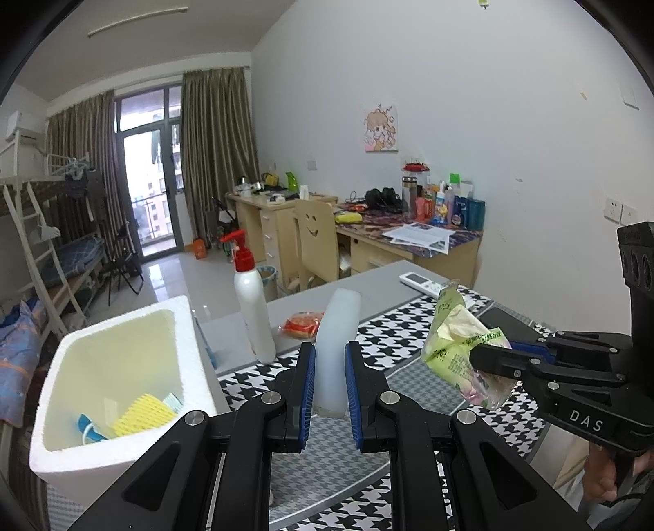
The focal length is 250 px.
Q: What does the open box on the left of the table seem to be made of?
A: Styrofoam
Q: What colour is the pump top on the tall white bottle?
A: Red
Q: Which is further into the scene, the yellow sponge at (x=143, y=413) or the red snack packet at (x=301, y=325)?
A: red snack packet
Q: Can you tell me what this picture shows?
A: Black robotic grippers reach over a table with a patterned cloth, a white open box, a bottle and a crinkly packet, in a room with desks, a bunk bed and a curtained glass door.
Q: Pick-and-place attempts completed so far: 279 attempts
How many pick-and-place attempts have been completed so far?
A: So far, 279 attempts have been completed.
